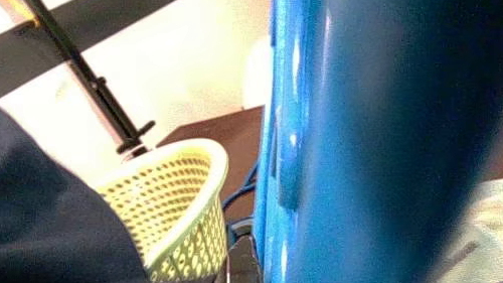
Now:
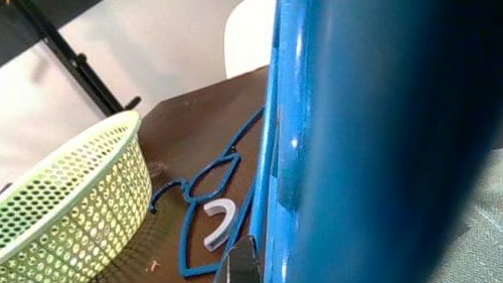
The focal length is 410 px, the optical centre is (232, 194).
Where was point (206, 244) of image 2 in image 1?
hidden
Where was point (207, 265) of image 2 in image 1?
out of view
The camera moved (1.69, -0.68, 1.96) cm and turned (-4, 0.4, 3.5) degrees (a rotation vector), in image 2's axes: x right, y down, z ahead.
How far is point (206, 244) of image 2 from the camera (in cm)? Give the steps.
Same point in image 1: hidden, so can't triangulate
Depth ≈ 32.6 cm
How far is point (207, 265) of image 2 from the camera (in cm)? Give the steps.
Same point in image 1: out of view, so can't triangulate
Depth ≈ 31.4 cm
